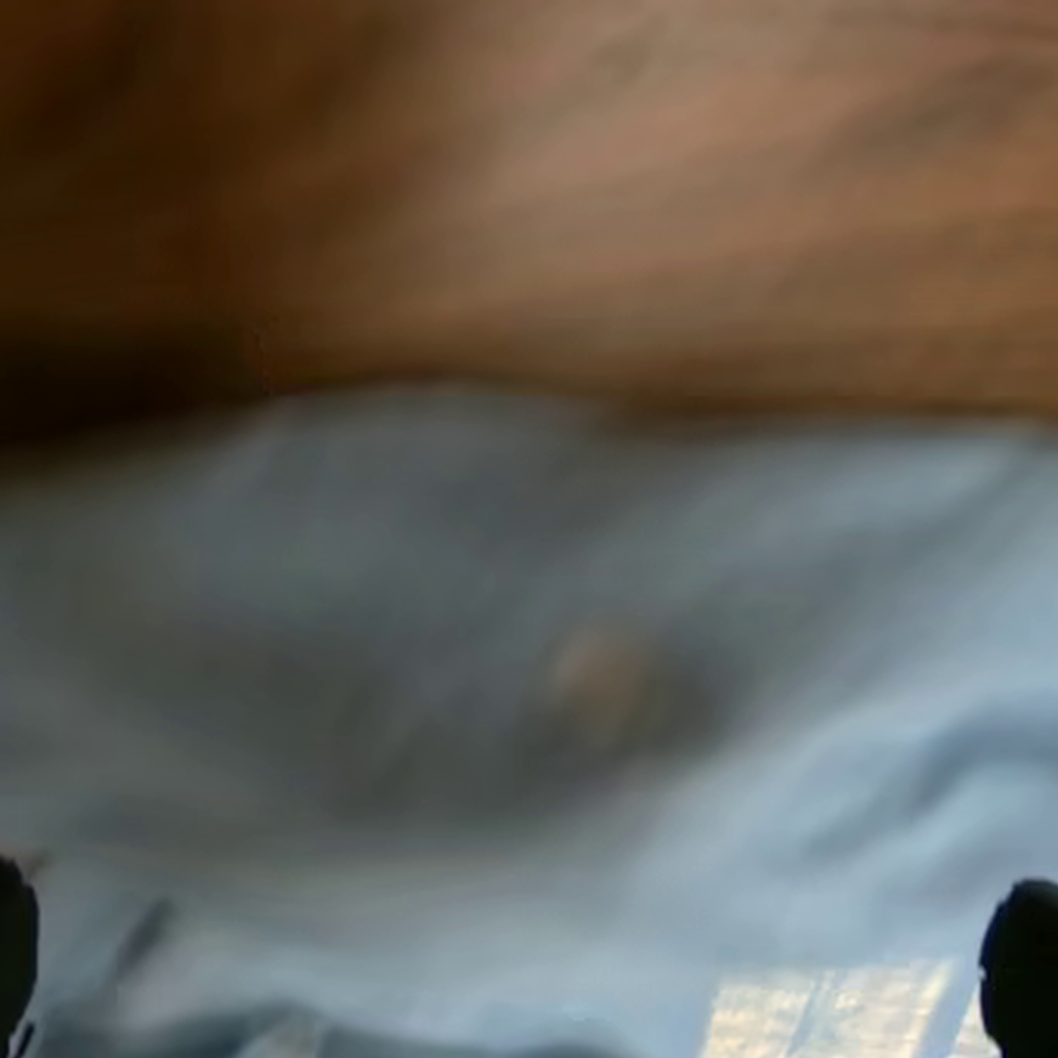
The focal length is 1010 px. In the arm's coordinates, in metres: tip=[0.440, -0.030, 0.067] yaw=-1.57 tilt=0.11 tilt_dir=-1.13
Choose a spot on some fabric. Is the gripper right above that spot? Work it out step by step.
Fabric: pixel (536, 731)
Spot straight below the gripper: (467, 587)
Gap right in the image ≈ 0.012 m
Gap up in the image ≈ -0.028 m
Image right, in the arm's axes = (cos(yaw), sin(yaw)) = (cos(-1.57), sin(-1.57)) = (0.001, -1.000)
Image up, in the arm's axes = (-sin(yaw), cos(yaw)) = (1.000, 0.001)
Move = gap right × image right + gap up × image up = 0.012 × (0.001, -1.000) + (-0.028) × (1.000, 0.001) = (-0.028, -0.012) m
Goal = tip + move = (0.440, -0.030) + (-0.028, -0.012) = (0.412, -0.042) m
Distance to move = √((-0.028)² + (-0.012)²) = 0.030 m
Lined up (within 0.02 m)? 0.030 ≥ 0.02, so no
